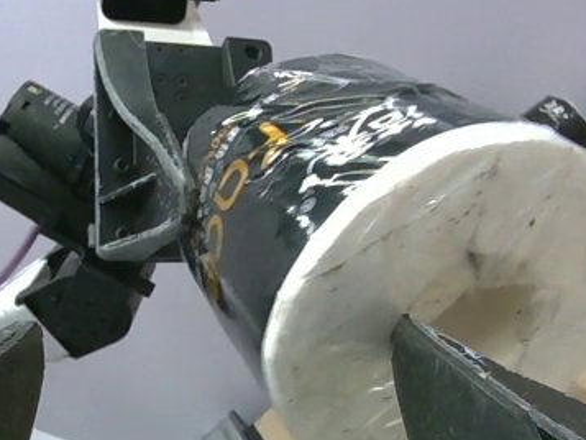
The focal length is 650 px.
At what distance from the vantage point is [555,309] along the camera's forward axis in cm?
16.4

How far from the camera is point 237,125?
0.621ft

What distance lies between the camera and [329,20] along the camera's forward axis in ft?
2.642

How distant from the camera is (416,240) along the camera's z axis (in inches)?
5.42

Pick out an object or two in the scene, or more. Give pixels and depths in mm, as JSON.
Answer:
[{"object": "roll", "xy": [422, 278], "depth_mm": 144}]

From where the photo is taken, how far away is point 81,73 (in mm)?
690

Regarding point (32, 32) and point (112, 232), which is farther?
point (32, 32)

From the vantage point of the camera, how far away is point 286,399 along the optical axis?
144 mm

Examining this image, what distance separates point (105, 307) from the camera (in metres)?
0.383

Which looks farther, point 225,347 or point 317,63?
point 225,347

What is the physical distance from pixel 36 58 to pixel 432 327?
632 mm

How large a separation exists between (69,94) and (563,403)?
0.676 metres

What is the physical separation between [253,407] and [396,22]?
0.537 metres

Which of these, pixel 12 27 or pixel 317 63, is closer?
pixel 317 63

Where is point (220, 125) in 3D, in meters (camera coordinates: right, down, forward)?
(-0.022, -0.029, 0.198)

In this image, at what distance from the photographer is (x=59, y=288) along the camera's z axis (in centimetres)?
37.9

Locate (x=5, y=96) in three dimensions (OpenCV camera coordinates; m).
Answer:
(-0.305, -0.132, 0.665)

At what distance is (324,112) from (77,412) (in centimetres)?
73.3
